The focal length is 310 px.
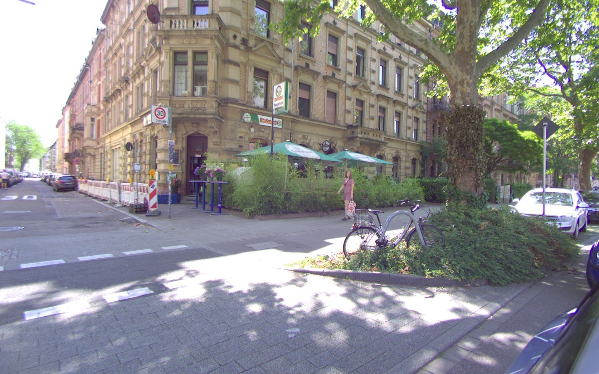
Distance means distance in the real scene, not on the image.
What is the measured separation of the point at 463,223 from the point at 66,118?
277 ft

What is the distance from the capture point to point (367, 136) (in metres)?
22.1

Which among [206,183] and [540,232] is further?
[206,183]

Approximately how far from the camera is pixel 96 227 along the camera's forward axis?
29.7ft

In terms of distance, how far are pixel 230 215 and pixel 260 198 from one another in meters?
1.26

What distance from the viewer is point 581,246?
23.1 feet

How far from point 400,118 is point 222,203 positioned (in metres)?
19.8

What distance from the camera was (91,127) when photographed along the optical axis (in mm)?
34352

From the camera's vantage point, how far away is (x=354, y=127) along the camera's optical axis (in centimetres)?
2172

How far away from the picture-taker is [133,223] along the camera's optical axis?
1021cm

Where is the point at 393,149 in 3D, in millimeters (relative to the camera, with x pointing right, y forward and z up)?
(8376, 26355, 2815)

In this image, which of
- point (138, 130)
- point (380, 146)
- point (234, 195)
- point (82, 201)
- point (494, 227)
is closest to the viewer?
point (494, 227)

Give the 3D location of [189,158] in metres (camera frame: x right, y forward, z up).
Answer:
(-5.70, 16.65, 1.32)

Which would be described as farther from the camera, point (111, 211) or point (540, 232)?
point (111, 211)

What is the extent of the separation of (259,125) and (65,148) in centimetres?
6787

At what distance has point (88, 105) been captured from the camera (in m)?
33.9

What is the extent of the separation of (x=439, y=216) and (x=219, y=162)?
37.3 feet

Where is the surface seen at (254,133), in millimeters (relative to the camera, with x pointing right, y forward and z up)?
(-2292, 17111, 2641)

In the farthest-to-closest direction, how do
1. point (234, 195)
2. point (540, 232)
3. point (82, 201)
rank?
point (82, 201), point (234, 195), point (540, 232)

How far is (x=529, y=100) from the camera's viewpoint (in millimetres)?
45129

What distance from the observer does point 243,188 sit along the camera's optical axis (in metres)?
11.6

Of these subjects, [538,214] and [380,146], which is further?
[380,146]

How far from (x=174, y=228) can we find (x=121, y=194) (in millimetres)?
7700
